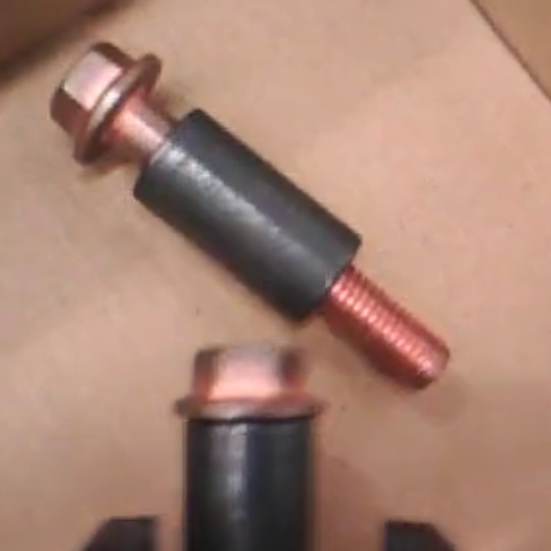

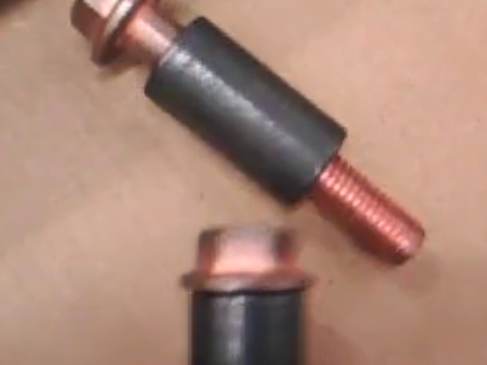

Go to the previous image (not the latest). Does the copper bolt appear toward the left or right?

Left

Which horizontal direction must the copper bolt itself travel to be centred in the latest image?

Right

